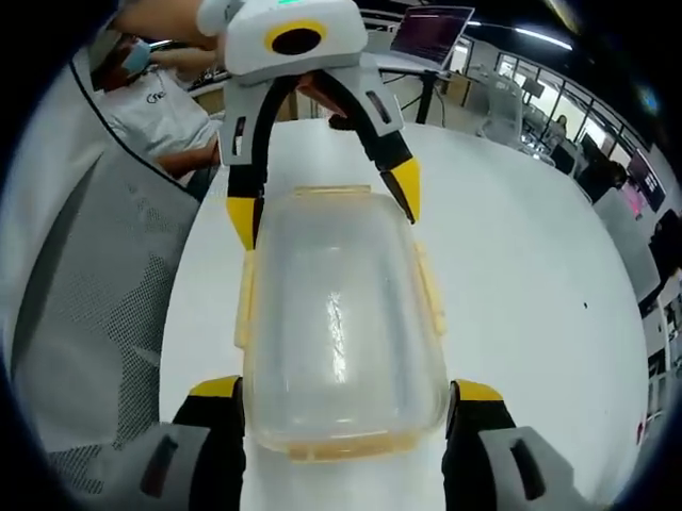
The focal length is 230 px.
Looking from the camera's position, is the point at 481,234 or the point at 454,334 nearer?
the point at 454,334

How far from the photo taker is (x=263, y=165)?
13.5 cm

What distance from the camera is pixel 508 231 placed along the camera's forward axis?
10.36 inches

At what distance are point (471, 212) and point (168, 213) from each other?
1.381 ft

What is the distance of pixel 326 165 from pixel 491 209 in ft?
0.873

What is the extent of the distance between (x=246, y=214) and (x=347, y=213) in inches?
3.18

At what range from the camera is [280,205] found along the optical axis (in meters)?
0.171

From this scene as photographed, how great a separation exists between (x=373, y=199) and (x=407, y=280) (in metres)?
0.074

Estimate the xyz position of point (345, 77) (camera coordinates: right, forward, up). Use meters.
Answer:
(0.002, 0.103, 0.123)

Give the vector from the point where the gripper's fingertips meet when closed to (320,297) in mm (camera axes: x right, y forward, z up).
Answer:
(-27, 36, 35)

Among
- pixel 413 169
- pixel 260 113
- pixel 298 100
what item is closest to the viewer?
pixel 260 113

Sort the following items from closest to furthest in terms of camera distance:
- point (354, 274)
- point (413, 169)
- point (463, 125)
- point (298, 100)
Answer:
point (413, 169)
point (354, 274)
point (298, 100)
point (463, 125)

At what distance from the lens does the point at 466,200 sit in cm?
28.9

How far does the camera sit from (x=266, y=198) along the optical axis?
0.271m

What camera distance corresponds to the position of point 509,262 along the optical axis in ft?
0.767

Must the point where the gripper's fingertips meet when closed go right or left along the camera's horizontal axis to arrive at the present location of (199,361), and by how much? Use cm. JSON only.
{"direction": "left", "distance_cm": 14.1}

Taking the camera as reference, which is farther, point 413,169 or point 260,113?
point 413,169

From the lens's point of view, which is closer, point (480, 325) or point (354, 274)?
point (354, 274)

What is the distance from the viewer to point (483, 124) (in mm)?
1100

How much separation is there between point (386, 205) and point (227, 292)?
169 mm

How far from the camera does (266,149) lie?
134 millimetres

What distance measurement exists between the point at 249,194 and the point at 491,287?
0.837 ft

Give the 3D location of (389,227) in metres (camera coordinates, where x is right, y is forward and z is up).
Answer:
(0.039, 0.180, 0.036)

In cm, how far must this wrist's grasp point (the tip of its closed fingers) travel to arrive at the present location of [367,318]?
3.6

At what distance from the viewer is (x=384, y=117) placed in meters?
0.123

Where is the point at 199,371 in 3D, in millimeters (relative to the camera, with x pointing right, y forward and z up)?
(-129, 158, -91)

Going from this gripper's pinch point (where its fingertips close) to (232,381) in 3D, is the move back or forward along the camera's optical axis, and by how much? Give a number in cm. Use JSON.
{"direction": "back", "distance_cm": 3.6}
